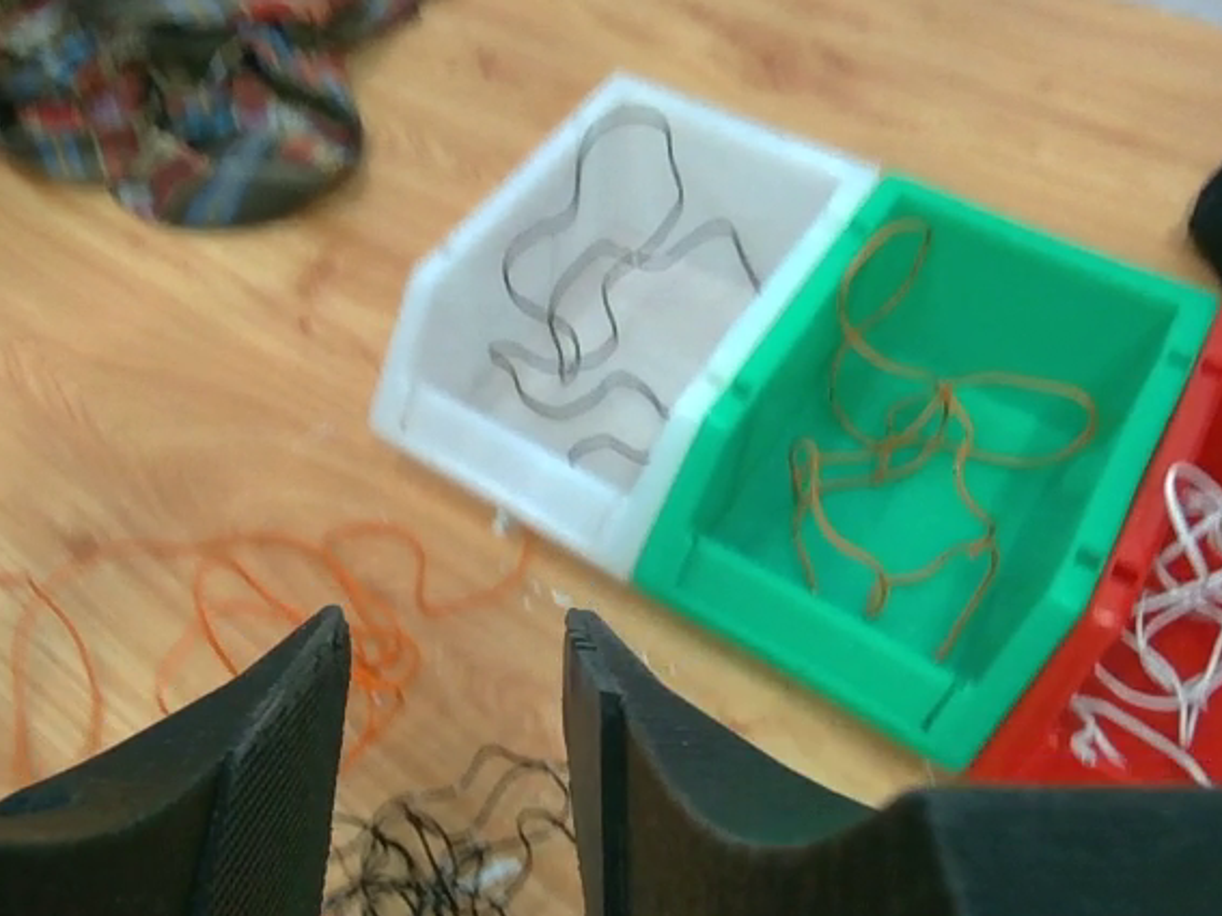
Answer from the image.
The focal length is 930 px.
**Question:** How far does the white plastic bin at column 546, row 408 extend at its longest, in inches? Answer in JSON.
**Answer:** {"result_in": 7.2}

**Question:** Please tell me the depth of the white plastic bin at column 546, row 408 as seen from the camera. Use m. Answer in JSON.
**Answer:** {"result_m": 0.395}

